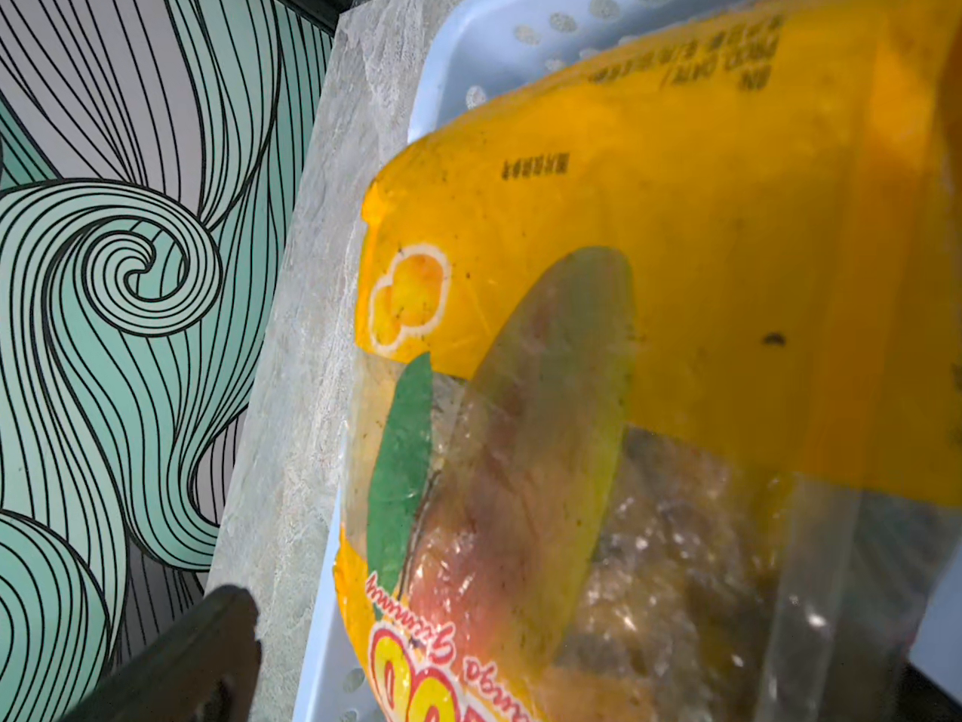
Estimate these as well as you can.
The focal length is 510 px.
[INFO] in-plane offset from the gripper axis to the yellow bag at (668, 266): Right: 26 mm, up: 69 mm.
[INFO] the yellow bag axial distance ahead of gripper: 15 mm.
